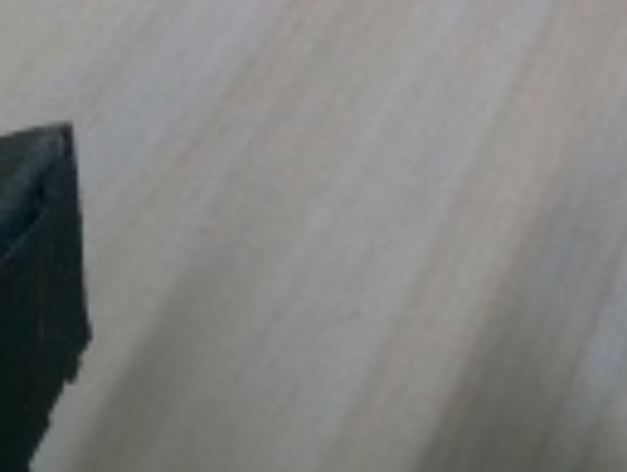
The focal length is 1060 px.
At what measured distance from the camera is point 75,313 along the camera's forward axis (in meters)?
0.097

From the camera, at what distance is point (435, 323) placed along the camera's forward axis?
12.9cm

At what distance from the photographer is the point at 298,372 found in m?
0.126

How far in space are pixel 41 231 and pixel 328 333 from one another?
0.049 meters

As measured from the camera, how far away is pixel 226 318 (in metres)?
0.127

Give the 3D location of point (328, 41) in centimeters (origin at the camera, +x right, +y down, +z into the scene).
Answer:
(0.2, -2.6, 14.0)

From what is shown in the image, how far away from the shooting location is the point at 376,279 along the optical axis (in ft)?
0.427

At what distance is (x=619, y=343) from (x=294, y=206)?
43mm

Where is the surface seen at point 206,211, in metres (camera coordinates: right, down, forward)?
(-0.013, -0.003, 0.131)

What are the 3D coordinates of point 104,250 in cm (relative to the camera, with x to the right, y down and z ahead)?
(-2.5, 0.1, 12.8)

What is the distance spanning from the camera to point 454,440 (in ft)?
0.411

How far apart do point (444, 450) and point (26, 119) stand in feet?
0.213

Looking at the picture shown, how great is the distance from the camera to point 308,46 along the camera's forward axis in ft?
0.456

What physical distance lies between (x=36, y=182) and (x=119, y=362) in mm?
42

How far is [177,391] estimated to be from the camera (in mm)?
124

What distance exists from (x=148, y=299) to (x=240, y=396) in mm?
16

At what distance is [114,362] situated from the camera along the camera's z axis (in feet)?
0.408
